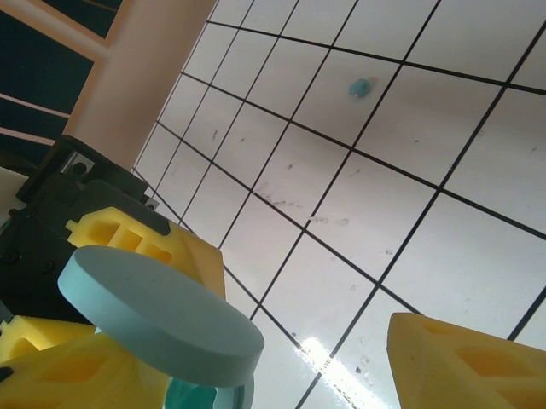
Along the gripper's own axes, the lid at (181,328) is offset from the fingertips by 22 millimeters to the left, 16 millimeters up and 14 millimeters back.
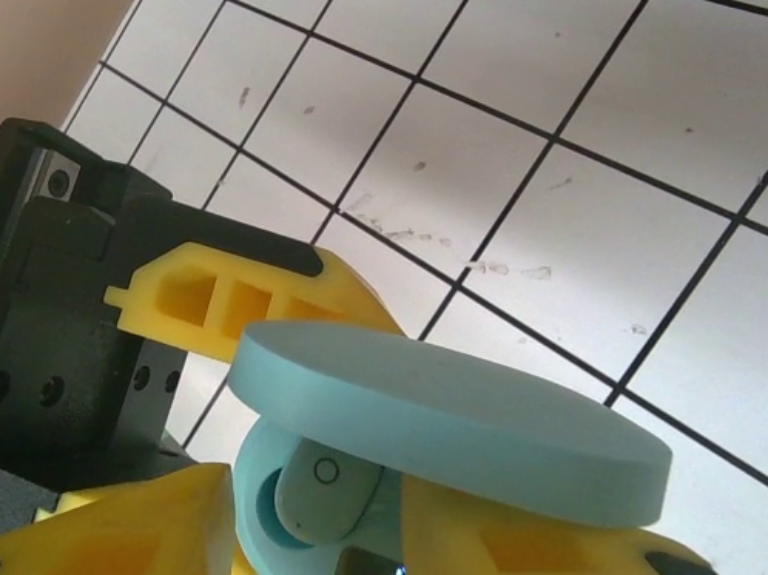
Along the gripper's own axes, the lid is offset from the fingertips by 13 millimeters to the right, 29 millimeters up and 16 millimeters back.
